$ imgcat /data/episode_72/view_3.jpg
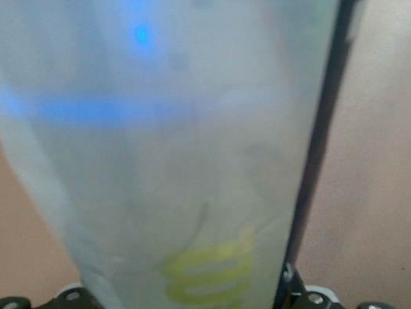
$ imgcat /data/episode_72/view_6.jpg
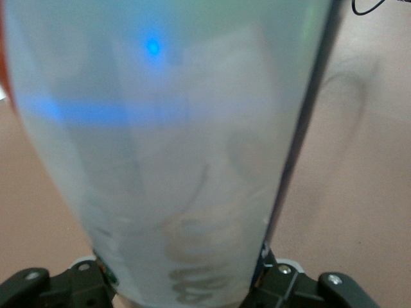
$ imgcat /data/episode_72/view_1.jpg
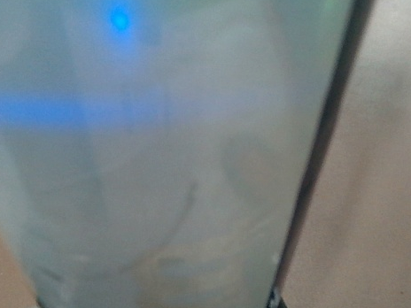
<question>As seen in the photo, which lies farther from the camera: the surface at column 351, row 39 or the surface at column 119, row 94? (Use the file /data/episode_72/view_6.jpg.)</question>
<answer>Between the surface at column 351, row 39 and the surface at column 119, row 94, the object deeper in the scene is the surface at column 351, row 39.</answer>
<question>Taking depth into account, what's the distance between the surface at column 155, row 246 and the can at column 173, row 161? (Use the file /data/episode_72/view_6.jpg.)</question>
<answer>Between the surface at column 155, row 246 and the can at column 173, row 161, the distance is 4.2cm.</answer>
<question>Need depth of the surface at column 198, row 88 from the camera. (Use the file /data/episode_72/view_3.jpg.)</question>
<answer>Measured from the camera, the surface at column 198, row 88 is 12.5cm away.</answer>
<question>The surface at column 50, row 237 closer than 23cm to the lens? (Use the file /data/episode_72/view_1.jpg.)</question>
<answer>yep</answer>
